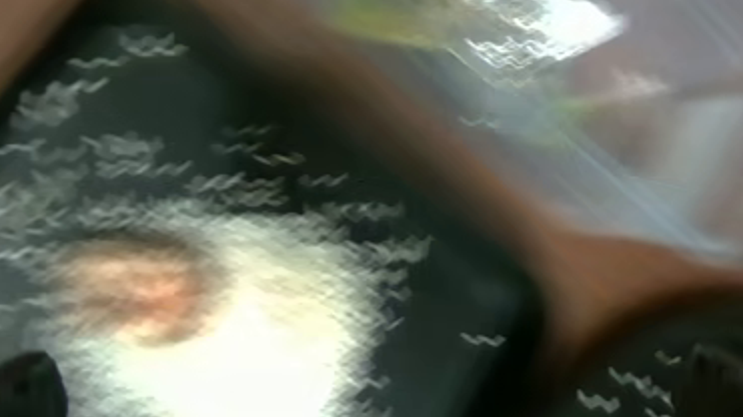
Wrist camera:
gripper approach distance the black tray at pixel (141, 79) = 21.8 centimeters.
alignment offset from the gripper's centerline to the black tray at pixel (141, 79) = Left: 10.8 centimeters, down: 3.1 centimeters.
